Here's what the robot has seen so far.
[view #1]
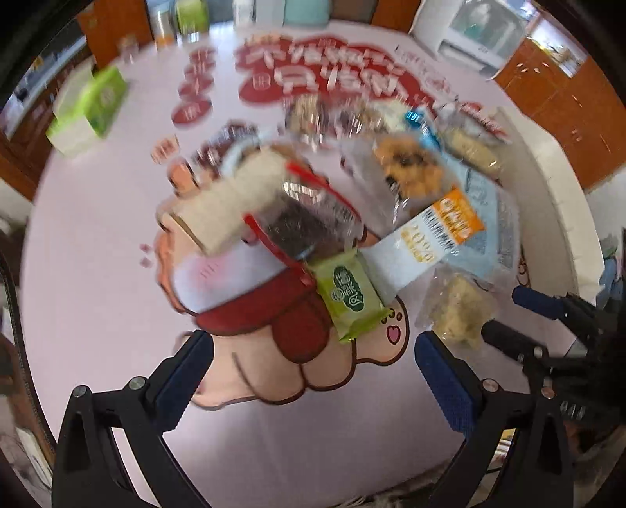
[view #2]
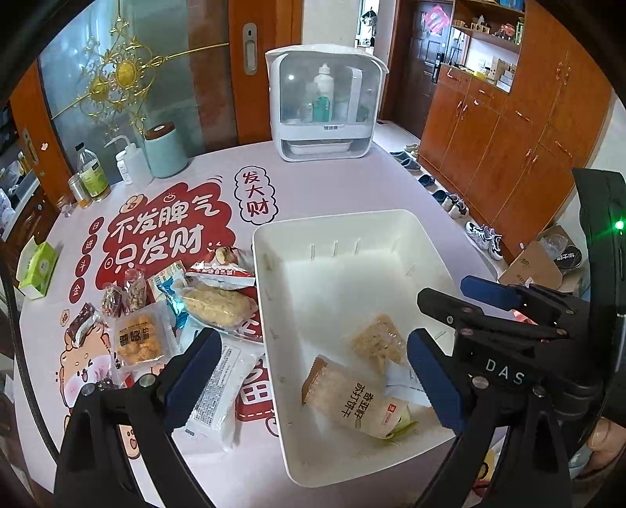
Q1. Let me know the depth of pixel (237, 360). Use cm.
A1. 25.7 centimeters

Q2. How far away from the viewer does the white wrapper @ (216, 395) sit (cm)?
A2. 22.8 centimeters

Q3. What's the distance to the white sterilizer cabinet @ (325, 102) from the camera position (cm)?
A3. 46.6 centimeters

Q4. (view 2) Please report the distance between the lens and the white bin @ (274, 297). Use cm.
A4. 33.5 centimeters

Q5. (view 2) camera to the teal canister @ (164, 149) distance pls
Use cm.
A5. 46.7 centimeters

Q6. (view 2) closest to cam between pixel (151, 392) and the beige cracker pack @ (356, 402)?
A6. pixel (151, 392)

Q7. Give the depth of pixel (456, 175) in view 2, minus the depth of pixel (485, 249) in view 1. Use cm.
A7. 141.3 centimeters

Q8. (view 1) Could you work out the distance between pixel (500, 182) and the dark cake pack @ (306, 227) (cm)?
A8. 31.0 centimeters

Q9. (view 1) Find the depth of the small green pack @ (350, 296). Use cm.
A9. 17.9 centimeters

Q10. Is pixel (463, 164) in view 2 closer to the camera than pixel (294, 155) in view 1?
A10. no

